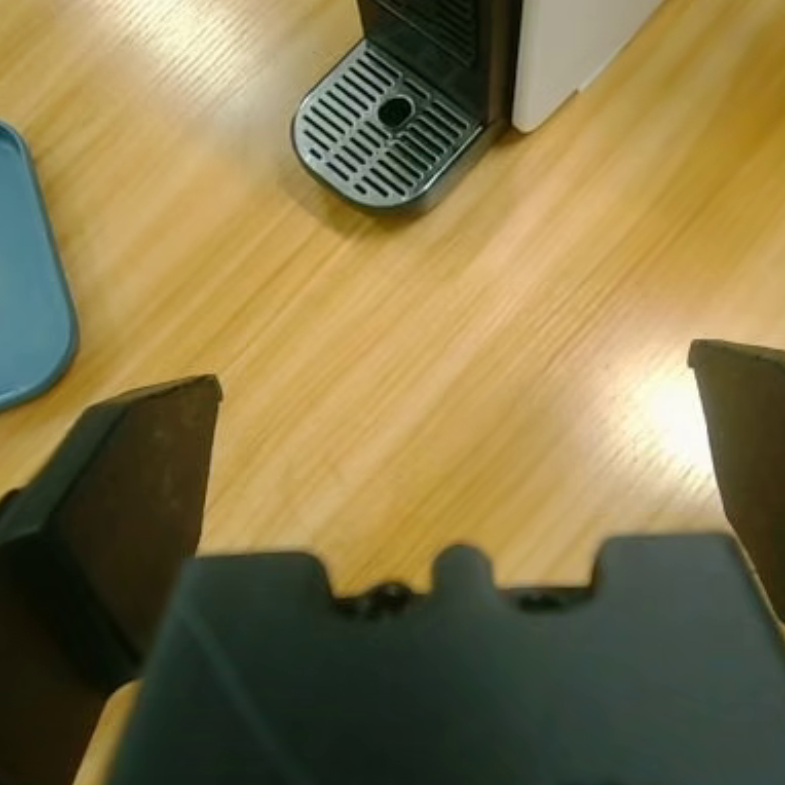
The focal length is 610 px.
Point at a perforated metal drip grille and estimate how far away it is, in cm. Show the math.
Pixel: (377, 132)
Endpoints: (320, 84), (435, 180)
Apparent span = √((435 - 320)² + (180 - 84)²) = 150 px
True span ≈ 8.1 cm
Depth = focal length × true span / apparent span = 610 × 8.1 / 150 = 32.9 cm
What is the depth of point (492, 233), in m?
0.328
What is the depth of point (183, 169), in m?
0.339
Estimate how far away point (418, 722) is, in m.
0.043
